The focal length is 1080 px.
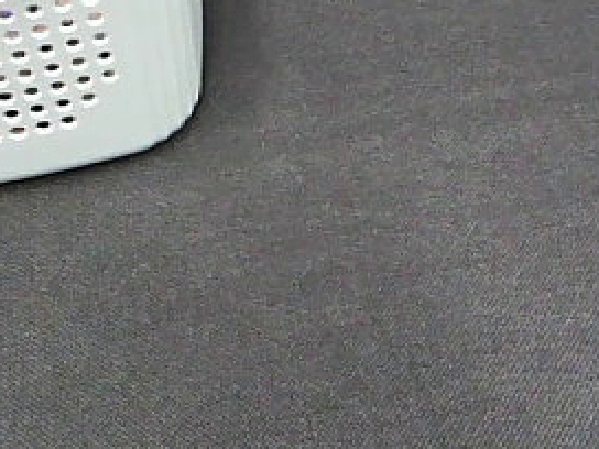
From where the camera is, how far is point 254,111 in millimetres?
490

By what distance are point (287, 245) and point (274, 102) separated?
81 millimetres

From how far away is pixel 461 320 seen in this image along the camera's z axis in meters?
0.42

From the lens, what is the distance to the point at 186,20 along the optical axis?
44.4 centimetres

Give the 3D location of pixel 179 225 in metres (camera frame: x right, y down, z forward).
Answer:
(-0.050, 0.000, 0.451)

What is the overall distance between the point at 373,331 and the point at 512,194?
8.9cm

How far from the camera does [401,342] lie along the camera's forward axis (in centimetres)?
41.3

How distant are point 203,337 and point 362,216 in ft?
0.28

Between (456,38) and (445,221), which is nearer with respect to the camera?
(445,221)

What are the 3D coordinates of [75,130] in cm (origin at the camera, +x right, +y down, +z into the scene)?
(-9.2, -3.9, 44.6)

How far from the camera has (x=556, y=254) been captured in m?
0.44

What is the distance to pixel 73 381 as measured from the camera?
0.41m

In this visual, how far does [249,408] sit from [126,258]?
86 mm

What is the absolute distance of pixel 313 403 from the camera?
0.40 meters

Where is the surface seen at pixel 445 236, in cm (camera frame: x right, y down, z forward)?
(6.0, 0.5, 44.3)

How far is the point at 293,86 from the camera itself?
49.9cm

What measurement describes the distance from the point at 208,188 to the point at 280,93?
0.207 feet

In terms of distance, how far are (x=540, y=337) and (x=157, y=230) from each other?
16.0cm

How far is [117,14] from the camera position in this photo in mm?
408
